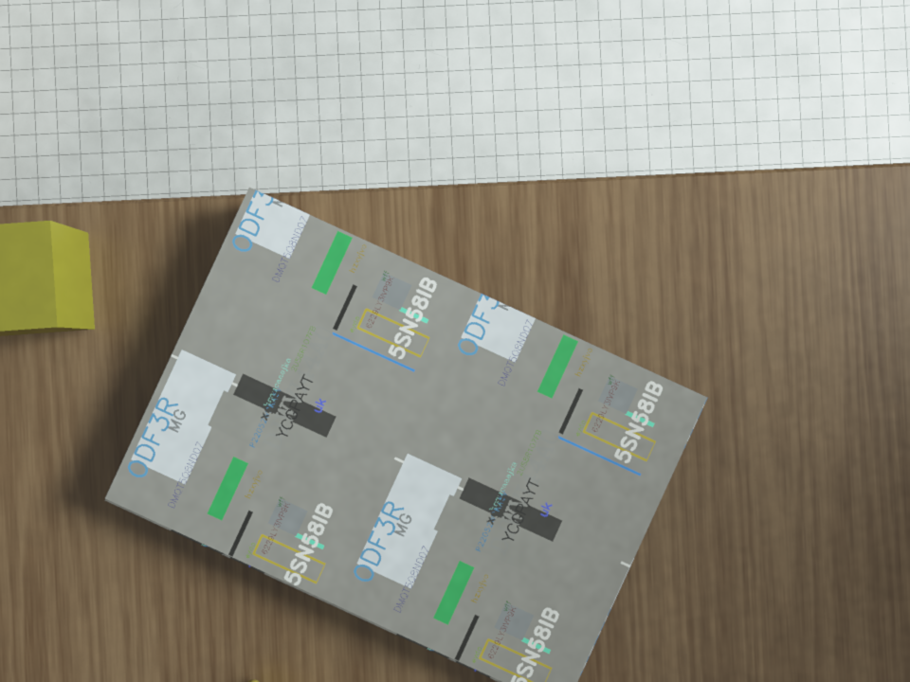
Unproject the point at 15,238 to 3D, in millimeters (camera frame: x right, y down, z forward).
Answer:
(-172, -40, 404)

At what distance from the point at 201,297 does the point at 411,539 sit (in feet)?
0.426

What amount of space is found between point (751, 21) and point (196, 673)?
910mm

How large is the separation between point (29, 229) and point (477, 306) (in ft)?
0.586

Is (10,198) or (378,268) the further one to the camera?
(10,198)

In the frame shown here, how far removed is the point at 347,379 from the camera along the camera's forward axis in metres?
0.419

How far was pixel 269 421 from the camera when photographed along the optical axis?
41.8 cm

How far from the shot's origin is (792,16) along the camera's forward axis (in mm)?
1090

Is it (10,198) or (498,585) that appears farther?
(10,198)

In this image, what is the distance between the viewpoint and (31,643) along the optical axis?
44.5 centimetres

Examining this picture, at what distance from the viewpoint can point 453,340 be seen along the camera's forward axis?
41.9 cm

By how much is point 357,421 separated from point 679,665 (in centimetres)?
17.5

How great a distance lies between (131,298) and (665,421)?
0.763 ft

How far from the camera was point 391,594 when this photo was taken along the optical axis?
0.418 meters

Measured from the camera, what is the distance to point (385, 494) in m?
0.418

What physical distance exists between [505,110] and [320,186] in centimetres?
21.1

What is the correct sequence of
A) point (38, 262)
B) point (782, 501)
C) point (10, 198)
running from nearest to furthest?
point (38, 262) < point (782, 501) < point (10, 198)

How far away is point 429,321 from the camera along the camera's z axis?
419 millimetres

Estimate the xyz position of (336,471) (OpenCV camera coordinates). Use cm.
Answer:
(-4.8, 5.3, 41.8)

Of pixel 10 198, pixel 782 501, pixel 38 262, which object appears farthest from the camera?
pixel 10 198

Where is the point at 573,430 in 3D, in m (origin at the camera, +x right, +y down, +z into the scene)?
(0.048, 0.036, 0.418)

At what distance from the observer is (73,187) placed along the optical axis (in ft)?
3.573
